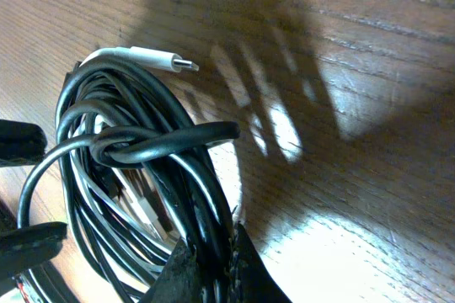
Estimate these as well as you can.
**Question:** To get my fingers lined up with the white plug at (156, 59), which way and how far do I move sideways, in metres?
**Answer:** Something like 0.020 m left.

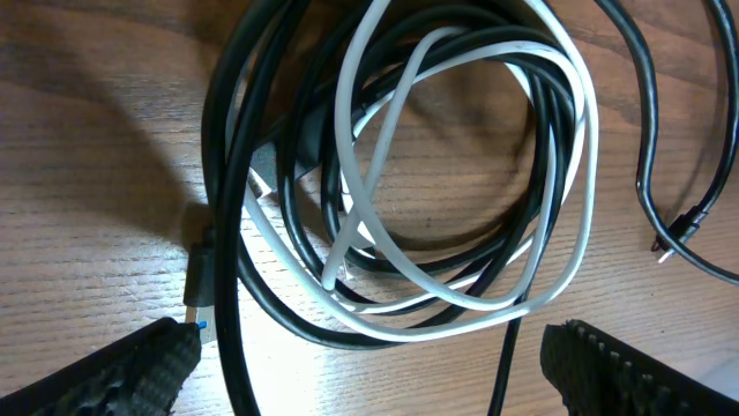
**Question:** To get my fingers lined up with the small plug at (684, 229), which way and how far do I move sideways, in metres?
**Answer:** Something like 0.154 m right.

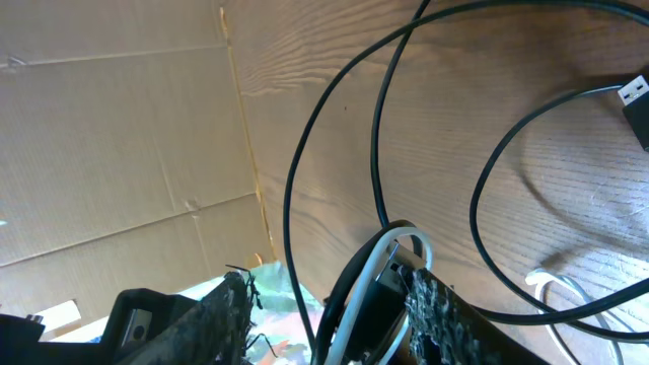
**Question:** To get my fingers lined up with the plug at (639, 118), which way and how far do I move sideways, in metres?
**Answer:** Something like 0.163 m right.

